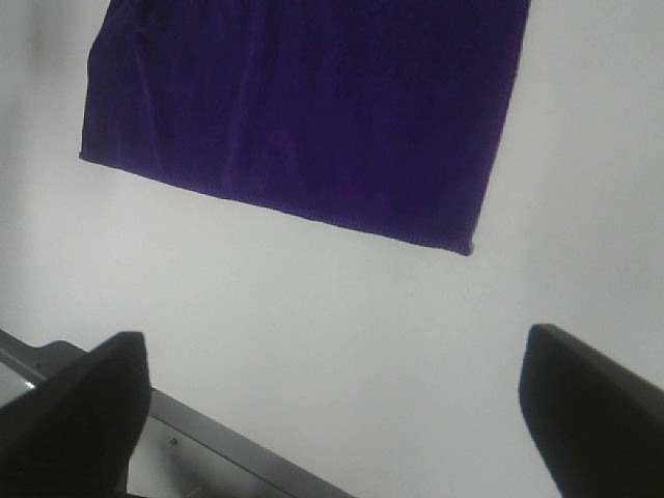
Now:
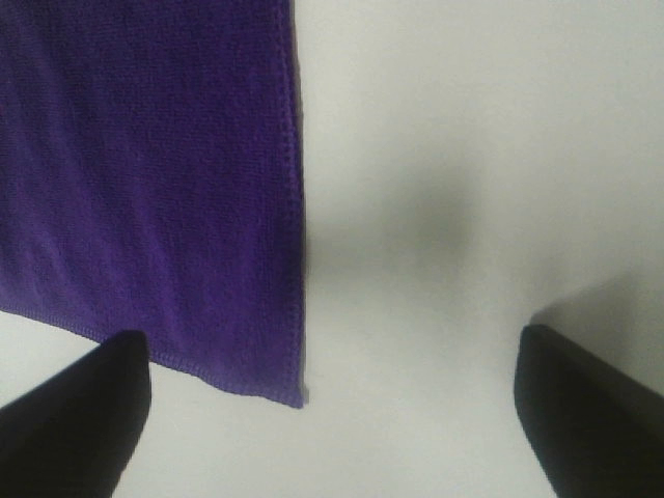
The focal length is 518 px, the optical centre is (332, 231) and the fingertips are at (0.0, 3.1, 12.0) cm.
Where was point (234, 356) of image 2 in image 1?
[430, 221]
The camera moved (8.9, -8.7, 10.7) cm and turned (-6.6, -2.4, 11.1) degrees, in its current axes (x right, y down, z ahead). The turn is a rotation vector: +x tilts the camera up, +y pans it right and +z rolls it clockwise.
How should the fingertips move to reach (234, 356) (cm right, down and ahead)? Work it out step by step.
In image 1: (430, 221)
Lens distortion: small
Corrected for the turn = (430, 221) rotated by (6.6, 2.4, -11.1) degrees = (444, 140)
Shift in y = 140 - 356 = -216 px
Pixels from centre = 140 - 231 = -91 px
Depth = (focal length * move down - pixels from centre * move ahead) / shift = (518 * (-8.7) - (-91) * 10.7) / (-216) = (-4506.6 - (-973.7)) / (-216) = -3532.9 / (-216) = 16.4 cm
Right of the camera = (x - centre x) * depth / focal length = (234 - 332) * 16.4 / 518 = -3.1 cm
Down from the camera = (y - centre y) * depth / focal length = (356 - 231) * 16.4 / 518 = 4.0 cm
Offset = (right, down, depth) - fingertips = (-3.1, 4.0, 16.4) - (0.0, 3.1, 12.0) = (-3.1, 0.9, 4.4) cm
Between the fingers? no
